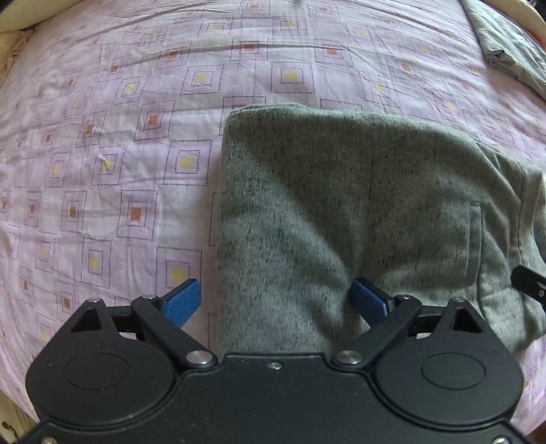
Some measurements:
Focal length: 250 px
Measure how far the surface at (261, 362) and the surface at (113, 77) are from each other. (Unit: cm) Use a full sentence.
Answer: distance from the surface at (261, 362) to the surface at (113, 77) is roughly 31.4cm
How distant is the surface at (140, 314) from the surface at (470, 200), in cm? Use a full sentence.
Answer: The segment joining the surface at (470, 200) and the surface at (140, 314) has a length of 18.4cm.
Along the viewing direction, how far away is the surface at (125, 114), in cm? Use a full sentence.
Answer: Relative to the camera, the surface at (125, 114) sits at a depth of 19.9cm.
